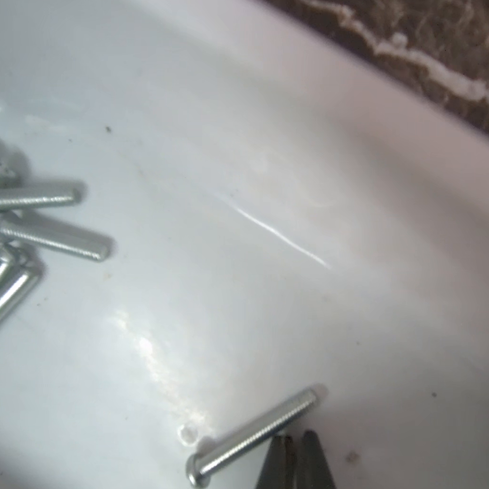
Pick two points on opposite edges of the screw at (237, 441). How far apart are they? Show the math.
Real size: about 4.6 cm
Opposite edges: (188, 478), (309, 388)
Apparent size = sqrt((309 - 188)^2 + (478 - 388)^2) = 151 px
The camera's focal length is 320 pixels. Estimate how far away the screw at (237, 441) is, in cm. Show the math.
Depth = focal length * real size / apparent size = 320 * 4.6 / 151 = 9.7 cm
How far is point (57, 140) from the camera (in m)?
0.101
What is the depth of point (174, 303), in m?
0.099
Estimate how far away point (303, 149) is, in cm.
9.6
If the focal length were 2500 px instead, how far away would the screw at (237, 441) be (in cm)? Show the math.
Depth = focal length * real size / apparent size = 2500 * 4.6 / 151 = 76.2 cm
